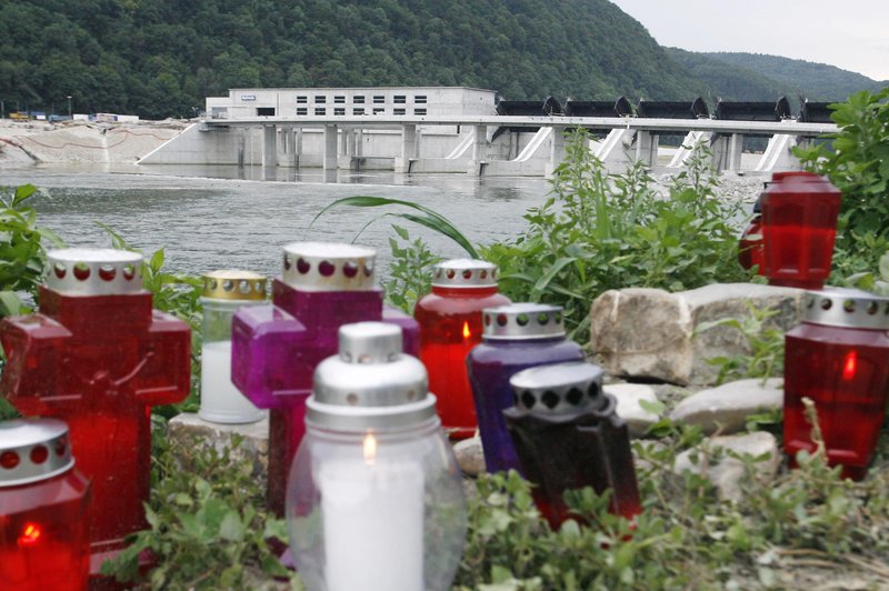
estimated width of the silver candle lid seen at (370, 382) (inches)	3.2
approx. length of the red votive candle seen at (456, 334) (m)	0.173
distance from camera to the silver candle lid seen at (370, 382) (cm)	98.1
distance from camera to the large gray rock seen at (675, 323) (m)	1.496
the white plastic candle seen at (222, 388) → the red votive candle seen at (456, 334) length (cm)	22.9
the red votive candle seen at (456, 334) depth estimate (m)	1.352
